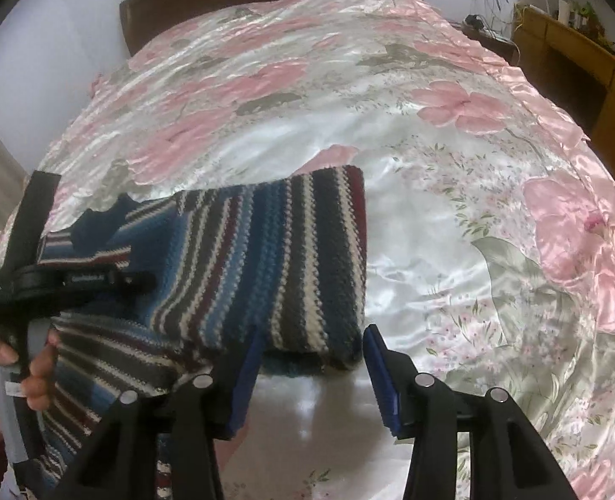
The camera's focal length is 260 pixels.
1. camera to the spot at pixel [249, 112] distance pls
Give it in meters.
Approx. 0.36 m
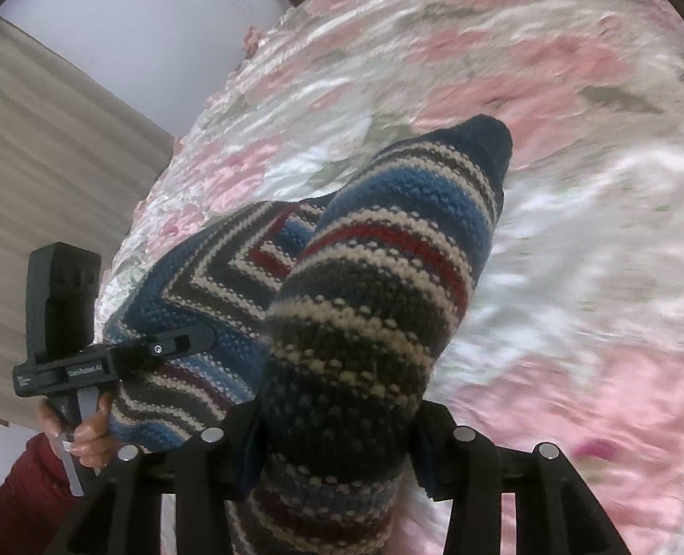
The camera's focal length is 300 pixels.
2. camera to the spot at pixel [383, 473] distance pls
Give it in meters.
Approx. 0.08 m
